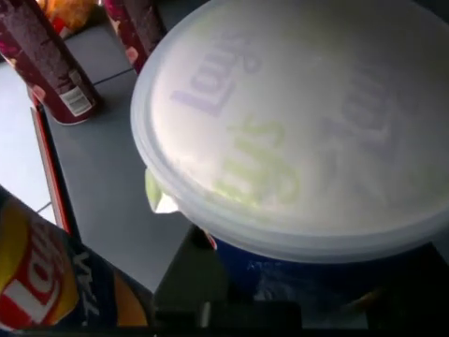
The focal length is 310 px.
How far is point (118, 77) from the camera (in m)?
0.477
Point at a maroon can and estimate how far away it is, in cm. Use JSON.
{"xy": [12, 21], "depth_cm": 31.5}
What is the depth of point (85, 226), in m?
0.315
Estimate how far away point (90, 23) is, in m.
0.595
